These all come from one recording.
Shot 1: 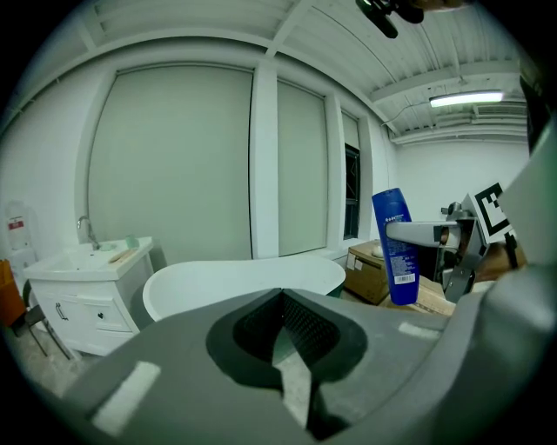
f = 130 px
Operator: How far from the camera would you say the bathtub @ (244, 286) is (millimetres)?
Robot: Roughly 953 millimeters
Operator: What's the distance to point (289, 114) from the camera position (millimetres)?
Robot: Roughly 1168 millimeters
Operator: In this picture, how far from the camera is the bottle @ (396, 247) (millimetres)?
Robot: Roughly 164 millimeters
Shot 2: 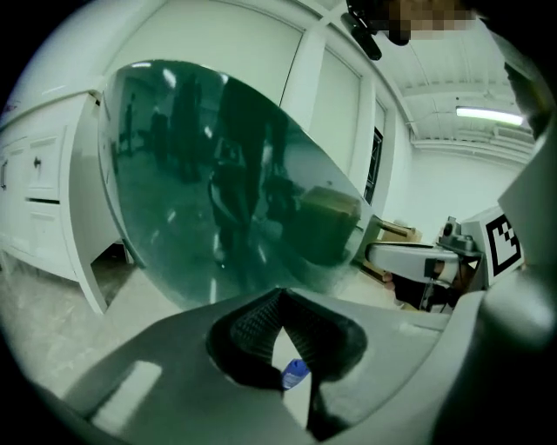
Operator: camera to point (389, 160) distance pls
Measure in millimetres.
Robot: Roughly 1540 millimeters
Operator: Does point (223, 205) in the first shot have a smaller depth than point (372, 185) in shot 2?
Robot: Yes
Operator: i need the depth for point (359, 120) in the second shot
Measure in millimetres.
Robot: Roughly 1197 millimeters
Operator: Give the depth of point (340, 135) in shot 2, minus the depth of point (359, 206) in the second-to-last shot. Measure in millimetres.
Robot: -796 millimeters
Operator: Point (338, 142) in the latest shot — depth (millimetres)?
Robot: Roughly 1178 millimeters
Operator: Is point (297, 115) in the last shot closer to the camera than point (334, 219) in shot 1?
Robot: Yes
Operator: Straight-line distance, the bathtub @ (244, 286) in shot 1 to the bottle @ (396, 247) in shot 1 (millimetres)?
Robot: Roughly 1017 millimeters
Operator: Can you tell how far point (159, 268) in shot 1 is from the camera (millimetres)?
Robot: Roughly 857 millimeters
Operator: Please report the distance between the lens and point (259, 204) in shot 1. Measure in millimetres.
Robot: Roughly 1053 millimeters
